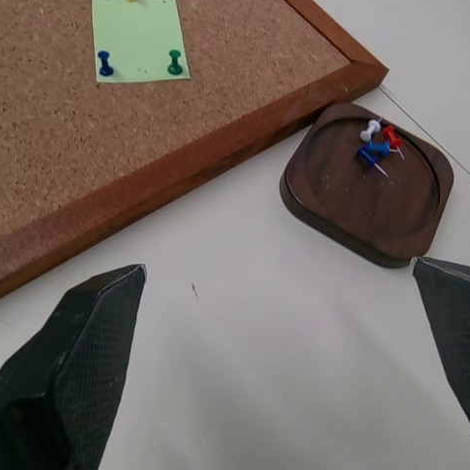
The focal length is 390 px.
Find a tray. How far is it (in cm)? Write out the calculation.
Location: (368, 185)
Opposite edges: (299, 145), (439, 224)
Apparent span = √((439 - 299)² + (224 - 145)²) = 161 px
Real span ≈ 8.7 cm
Distance from the camera = focal length × real span / apparent span = 390 × 8.7 / 161 = 21.1 cm
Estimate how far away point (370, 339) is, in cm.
18.8
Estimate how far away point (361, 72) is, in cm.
25.2
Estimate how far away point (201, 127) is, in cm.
21.1
